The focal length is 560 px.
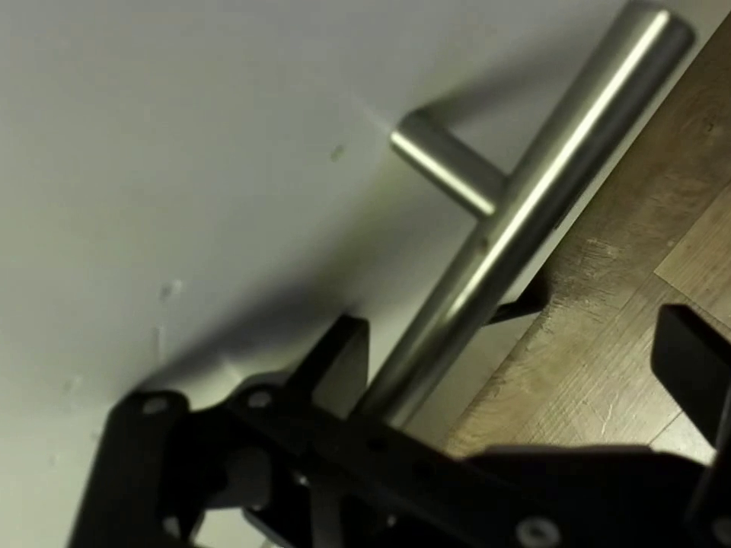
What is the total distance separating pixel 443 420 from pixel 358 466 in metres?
0.856

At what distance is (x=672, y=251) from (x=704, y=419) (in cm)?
74.5

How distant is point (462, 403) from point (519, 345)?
0.449 feet

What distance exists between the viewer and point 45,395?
0.103 m

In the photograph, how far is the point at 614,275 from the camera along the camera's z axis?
0.825m

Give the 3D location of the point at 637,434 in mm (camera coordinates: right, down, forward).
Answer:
(413, 245, 821)

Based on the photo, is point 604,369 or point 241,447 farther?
point 604,369

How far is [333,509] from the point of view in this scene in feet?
0.330

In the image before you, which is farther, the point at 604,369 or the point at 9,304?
the point at 604,369

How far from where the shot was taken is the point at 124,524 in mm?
81

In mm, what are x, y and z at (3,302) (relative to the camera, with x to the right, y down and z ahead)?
(-54, 4, 87)

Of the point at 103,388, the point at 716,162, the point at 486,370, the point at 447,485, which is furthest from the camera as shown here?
the point at 486,370

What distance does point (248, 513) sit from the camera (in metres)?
0.115

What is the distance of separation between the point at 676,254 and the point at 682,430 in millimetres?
257

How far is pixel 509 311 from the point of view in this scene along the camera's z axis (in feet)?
2.543

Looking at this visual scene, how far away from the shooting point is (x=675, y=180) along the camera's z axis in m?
0.771

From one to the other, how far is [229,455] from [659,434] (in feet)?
2.821

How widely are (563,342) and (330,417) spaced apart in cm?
84.8

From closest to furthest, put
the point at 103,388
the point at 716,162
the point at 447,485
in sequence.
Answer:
the point at 447,485
the point at 103,388
the point at 716,162

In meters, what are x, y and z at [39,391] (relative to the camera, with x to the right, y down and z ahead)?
(-0.057, 0.021, 0.102)

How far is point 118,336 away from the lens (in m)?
0.105

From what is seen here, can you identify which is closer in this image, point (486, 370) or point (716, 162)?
point (716, 162)

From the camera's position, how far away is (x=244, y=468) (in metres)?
0.114
